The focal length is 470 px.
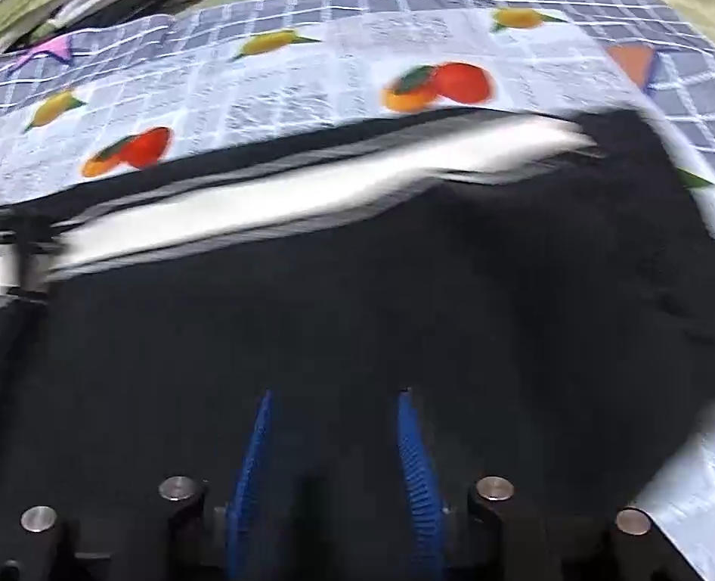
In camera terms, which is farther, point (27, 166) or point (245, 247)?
point (27, 166)

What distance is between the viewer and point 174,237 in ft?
0.78

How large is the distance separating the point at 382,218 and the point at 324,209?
0.03 m

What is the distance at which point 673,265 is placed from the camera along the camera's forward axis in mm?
195

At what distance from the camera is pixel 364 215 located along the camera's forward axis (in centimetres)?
23.2

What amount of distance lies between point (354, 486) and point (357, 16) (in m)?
0.44

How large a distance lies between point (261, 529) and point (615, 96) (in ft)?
1.20

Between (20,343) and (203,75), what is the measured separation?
0.921 ft

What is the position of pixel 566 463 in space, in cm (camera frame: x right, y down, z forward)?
(8.0, 6.6, 15.6)

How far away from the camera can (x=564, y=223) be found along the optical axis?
21.2 cm

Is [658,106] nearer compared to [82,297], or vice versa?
[82,297]

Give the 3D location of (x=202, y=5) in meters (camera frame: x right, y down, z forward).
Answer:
(-0.212, -0.395, 0.535)

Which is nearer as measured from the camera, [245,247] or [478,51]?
[245,247]

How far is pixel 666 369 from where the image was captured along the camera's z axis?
16.8 centimetres

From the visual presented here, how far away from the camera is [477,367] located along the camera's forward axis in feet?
0.60

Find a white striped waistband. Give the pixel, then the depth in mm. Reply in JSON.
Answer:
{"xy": [251, 206], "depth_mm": 244}

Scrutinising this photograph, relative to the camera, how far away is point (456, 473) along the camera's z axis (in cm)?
15.9

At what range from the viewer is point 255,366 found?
0.19 meters

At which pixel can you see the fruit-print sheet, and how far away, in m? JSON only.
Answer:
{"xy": [401, 24], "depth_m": 0.395}
